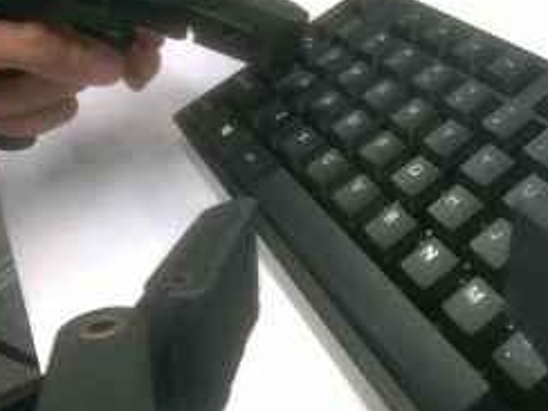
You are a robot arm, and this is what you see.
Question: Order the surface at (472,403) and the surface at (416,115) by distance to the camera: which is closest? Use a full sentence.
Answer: The nearer to the camera, of the surface at (472,403) and the surface at (416,115), is the surface at (472,403).

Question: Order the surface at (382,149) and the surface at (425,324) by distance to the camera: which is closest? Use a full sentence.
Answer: The nearer to the camera, of the surface at (382,149) and the surface at (425,324), is the surface at (425,324).

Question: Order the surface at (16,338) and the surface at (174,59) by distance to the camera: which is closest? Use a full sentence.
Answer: The nearer to the camera, of the surface at (16,338) and the surface at (174,59), is the surface at (174,59).

